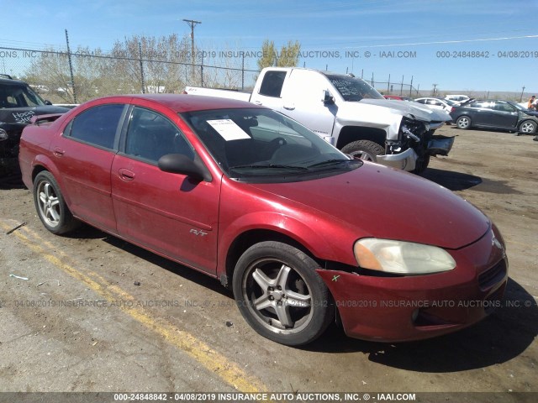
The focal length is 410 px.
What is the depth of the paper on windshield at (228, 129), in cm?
334.4
